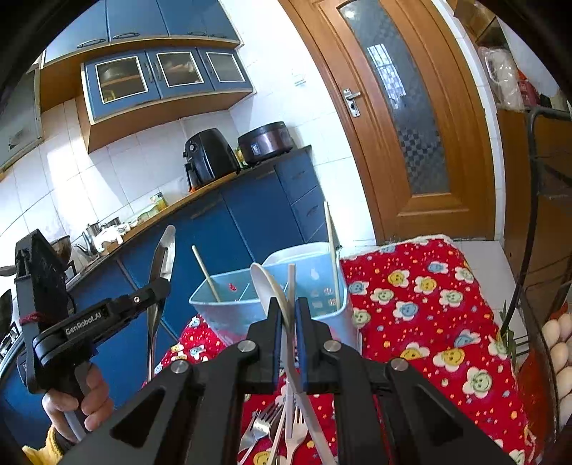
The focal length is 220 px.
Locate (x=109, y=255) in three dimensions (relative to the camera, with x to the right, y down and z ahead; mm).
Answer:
(-496, 19, 467)

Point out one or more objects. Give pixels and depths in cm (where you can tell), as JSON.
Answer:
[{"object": "wire rack", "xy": [534, 207]}, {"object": "light blue utensil holder", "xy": [321, 286], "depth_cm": 25.8}, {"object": "red flowered cloth", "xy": [429, 303], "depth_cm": 26.4}, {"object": "white plastic spoon", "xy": [267, 286], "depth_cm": 13.5}]

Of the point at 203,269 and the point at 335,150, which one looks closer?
the point at 203,269

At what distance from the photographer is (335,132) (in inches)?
46.68

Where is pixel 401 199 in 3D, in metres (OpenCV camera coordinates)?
(0.710, -0.302, 1.202)

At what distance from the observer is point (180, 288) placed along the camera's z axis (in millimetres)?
673

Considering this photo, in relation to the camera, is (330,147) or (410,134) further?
(330,147)

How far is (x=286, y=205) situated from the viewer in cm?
114.2

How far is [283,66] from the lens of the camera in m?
1.051

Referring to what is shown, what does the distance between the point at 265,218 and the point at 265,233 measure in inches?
2.95

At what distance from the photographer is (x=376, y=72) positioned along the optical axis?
83.1 cm

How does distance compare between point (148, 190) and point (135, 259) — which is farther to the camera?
point (148, 190)

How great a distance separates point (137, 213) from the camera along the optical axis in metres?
0.938

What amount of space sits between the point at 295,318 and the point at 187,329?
0.434 metres

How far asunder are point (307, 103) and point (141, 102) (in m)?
0.955

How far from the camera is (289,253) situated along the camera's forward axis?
0.413 metres

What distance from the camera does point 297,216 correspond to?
48.21 inches

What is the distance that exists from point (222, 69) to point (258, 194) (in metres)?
0.931
